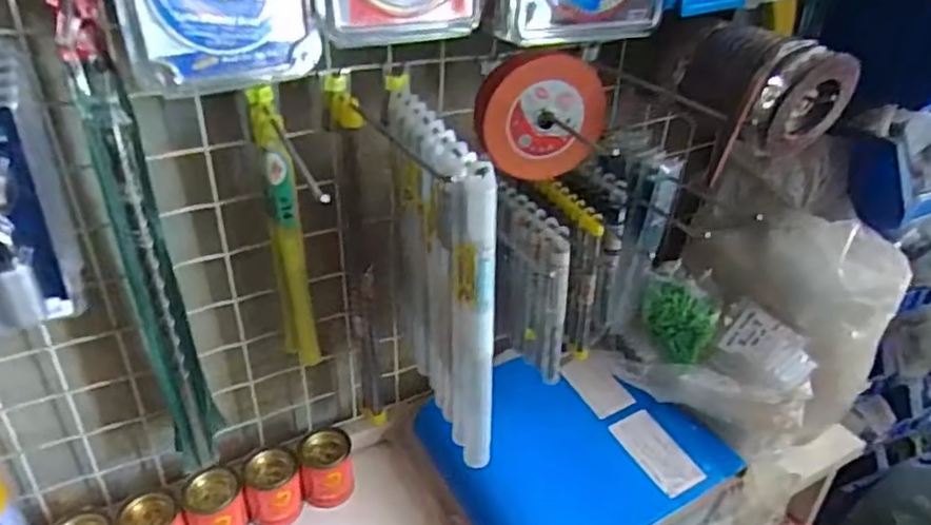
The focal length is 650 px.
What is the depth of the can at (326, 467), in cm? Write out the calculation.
Opposite edges: (326, 427), (326, 508)
Actual size ≈ 8.7 cm
Size in the image = 508 - 427 = 81 px
Depth = focal length * actual size / size in the image = 650 * 8.7 / 81 = 69.8 cm
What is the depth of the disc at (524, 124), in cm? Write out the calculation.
Opposite edges: (474, 115), (605, 115)
Actual size ≈ 11.0 cm
Size in the image = 605 - 474 = 131 px
Depth = focal length * actual size / size in the image = 650 * 11.0 / 131 = 54.6 cm
